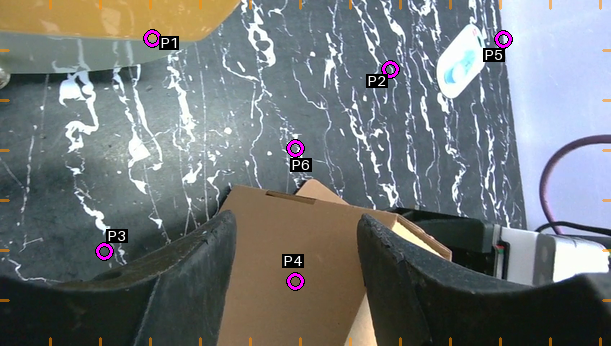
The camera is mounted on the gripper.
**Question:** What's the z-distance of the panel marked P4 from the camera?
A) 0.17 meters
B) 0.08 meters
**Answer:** A

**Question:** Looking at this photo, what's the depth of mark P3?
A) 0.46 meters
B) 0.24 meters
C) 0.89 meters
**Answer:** B

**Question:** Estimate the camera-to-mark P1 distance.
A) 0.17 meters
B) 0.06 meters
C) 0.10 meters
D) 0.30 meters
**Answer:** A

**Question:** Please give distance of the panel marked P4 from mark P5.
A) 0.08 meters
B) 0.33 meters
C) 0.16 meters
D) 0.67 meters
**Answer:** D

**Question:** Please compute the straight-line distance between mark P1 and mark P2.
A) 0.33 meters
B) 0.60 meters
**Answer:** A

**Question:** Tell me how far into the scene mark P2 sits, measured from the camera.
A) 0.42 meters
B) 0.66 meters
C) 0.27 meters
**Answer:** A

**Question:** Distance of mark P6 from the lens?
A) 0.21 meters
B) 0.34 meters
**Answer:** B

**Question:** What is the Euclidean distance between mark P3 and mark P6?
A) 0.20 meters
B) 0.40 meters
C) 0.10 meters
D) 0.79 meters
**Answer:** A

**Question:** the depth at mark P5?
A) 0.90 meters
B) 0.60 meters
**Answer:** B

